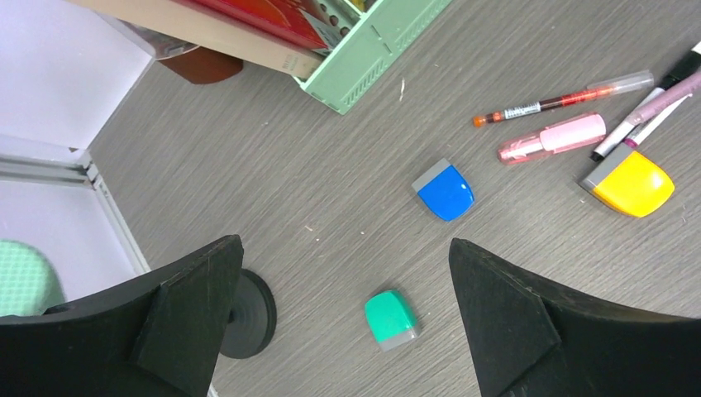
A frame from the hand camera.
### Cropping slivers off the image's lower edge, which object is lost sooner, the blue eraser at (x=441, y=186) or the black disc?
the black disc

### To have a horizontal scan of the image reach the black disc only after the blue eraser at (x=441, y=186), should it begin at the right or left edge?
right

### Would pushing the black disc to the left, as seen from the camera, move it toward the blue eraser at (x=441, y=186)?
no

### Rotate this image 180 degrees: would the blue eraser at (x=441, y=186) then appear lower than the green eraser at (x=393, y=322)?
yes

